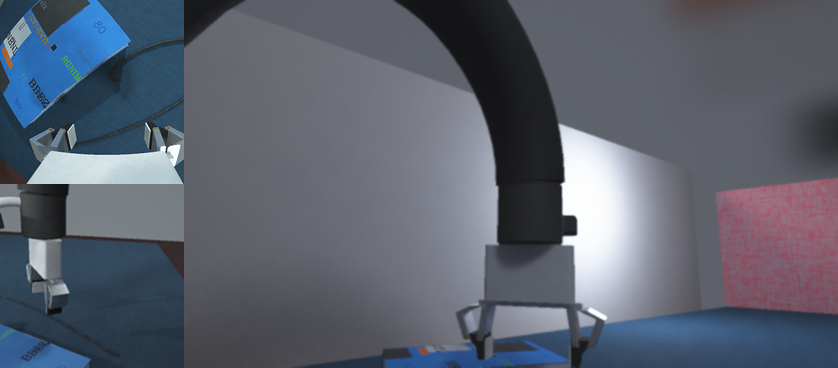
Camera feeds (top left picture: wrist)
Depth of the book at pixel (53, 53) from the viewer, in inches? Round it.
The book at pixel (53, 53) sits about 6 in away.

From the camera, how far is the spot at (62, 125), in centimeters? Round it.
It's about 21 cm away.

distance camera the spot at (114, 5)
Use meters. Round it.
Close to 0.16 m.

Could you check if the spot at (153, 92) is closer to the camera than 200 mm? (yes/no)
Yes.

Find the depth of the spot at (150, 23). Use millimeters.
The spot at (150, 23) sits about 156 mm away.

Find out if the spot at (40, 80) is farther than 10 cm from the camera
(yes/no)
Yes.

